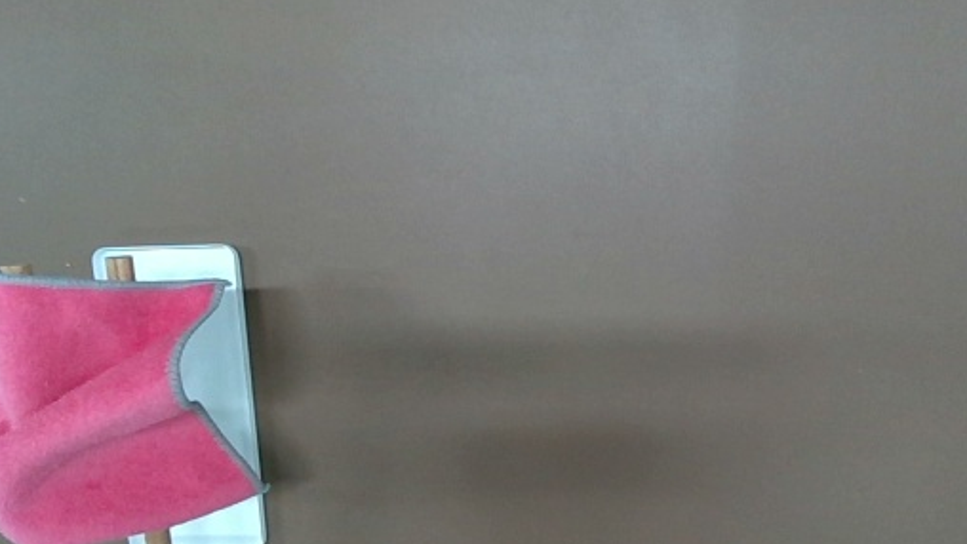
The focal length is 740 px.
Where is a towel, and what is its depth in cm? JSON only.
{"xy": [88, 447], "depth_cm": 42.8}
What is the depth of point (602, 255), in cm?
52.5
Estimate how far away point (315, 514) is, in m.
0.566
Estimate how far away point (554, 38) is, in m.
0.501
